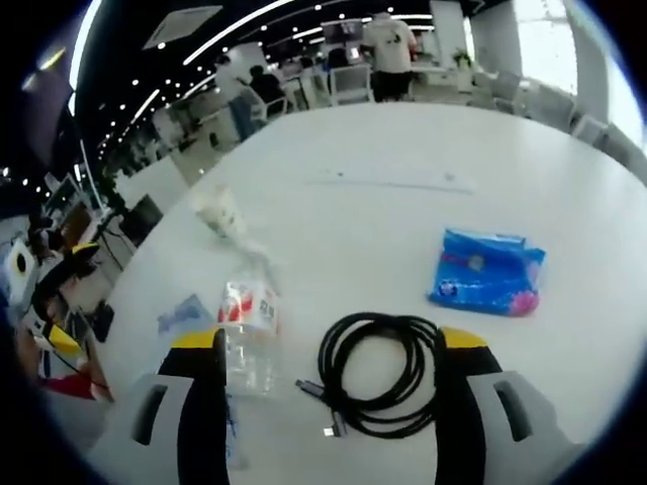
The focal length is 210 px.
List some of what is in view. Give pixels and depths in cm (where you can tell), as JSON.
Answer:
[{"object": "coiled cable", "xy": [376, 372]}, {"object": "desk stand white chairs", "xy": [349, 81], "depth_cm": 174.8}]

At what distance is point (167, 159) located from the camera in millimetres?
1454

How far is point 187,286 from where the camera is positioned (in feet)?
0.93

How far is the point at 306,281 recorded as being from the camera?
0.798 ft

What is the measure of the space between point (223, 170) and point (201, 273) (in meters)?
0.41

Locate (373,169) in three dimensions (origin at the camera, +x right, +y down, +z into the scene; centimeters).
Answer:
(8.4, -12.8, 37.4)

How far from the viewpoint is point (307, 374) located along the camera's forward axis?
0.556ft

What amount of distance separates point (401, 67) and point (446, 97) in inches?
25.69

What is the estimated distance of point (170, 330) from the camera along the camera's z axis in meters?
0.22

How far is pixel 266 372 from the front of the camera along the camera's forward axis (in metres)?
0.17

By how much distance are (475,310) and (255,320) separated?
0.685ft

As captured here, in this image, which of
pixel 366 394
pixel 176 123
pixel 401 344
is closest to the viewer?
pixel 366 394

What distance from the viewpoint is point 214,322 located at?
226 millimetres

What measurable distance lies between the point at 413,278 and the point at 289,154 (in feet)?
1.46

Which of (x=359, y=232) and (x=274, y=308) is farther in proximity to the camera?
(x=359, y=232)

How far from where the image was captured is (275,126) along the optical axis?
79.6 centimetres

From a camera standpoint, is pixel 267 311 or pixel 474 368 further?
pixel 267 311

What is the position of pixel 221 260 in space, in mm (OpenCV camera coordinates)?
(-164, 34, 303)
